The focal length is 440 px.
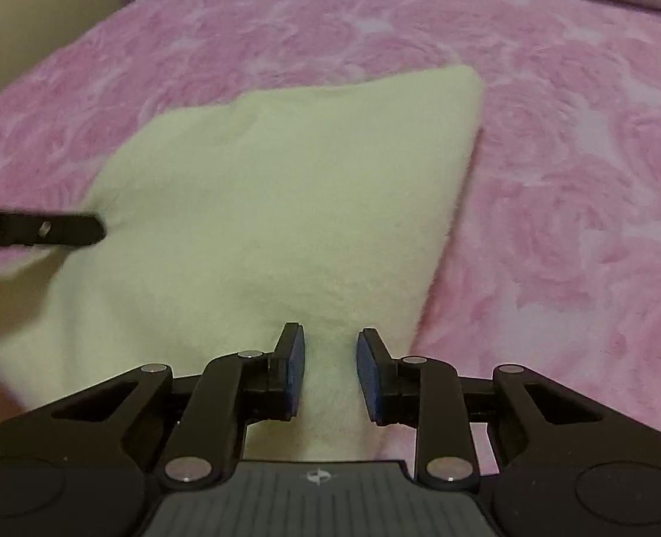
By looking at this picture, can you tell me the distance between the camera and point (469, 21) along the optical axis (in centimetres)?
45.6

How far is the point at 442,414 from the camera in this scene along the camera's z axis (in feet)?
0.250

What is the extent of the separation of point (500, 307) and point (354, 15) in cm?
47.2

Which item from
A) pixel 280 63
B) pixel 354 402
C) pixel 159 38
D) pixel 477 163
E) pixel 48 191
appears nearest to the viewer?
pixel 354 402

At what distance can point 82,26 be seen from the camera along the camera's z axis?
4.680ft

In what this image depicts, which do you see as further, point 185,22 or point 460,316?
point 185,22

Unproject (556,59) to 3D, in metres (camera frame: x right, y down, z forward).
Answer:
(0.236, -0.212, 0.374)

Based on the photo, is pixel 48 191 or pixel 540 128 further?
pixel 48 191

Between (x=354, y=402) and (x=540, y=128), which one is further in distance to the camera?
(x=540, y=128)

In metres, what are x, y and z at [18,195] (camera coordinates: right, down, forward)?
(-0.354, -0.078, 0.402)

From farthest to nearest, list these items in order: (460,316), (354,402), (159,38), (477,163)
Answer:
(159,38) > (477,163) > (460,316) > (354,402)

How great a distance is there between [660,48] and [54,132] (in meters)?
0.784

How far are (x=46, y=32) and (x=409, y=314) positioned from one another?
1872mm

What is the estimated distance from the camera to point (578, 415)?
7.4 cm

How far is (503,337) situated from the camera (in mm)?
213

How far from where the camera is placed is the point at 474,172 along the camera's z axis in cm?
29.3

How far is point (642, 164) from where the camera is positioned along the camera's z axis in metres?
0.269

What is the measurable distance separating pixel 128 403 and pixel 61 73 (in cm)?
81.2

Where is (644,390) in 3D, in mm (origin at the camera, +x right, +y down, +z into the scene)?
(158, 64, 174)

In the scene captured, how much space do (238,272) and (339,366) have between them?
0.059m

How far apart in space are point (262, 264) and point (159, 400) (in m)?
0.104

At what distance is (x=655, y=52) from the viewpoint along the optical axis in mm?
362

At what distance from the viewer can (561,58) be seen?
14.79 inches
